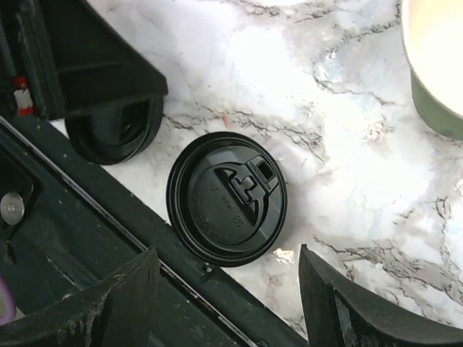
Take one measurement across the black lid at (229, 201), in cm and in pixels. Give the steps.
True size ≈ 8.9 cm
Edge pixels: (174, 164), (278, 233)
Size in pixels = sqrt((278 - 174)^2 + (233 - 164)^2) = 125 px
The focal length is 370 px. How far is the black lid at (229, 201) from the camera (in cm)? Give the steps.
Distance from the camera = focal length * true size / size in pixels = 370 * 8.9 / 125 = 26.3 cm
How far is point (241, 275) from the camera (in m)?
0.270
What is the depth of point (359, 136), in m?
0.239
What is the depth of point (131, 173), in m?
0.301
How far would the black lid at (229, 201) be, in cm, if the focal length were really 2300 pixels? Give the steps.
Distance from the camera = focal length * true size / size in pixels = 2300 * 8.9 / 125 = 163.8 cm
